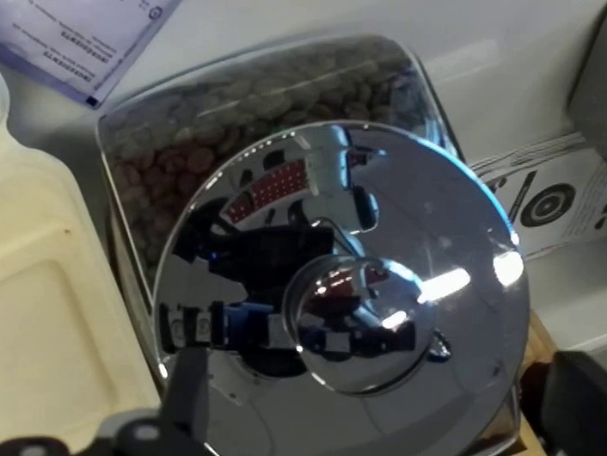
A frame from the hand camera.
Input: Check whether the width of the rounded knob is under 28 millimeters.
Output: Nope.
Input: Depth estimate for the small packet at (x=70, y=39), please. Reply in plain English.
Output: From where the picture was taken, the small packet at (x=70, y=39) is about 262 millimeters away.
